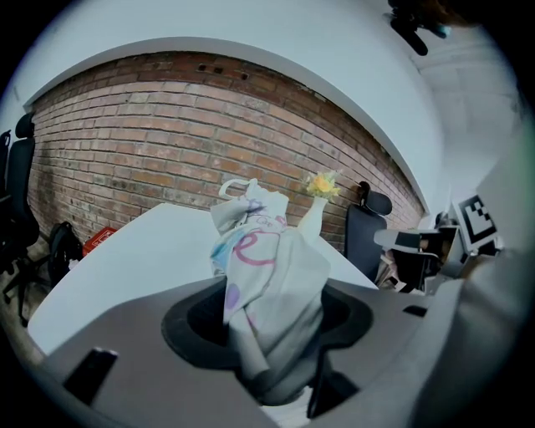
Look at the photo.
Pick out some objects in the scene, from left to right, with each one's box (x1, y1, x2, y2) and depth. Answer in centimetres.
- white vase: [298, 196, 328, 244]; 51.9 cm
- yellow flower: [313, 176, 332, 192]; 42.4 cm
- black office chair: [344, 181, 392, 282]; 63.2 cm

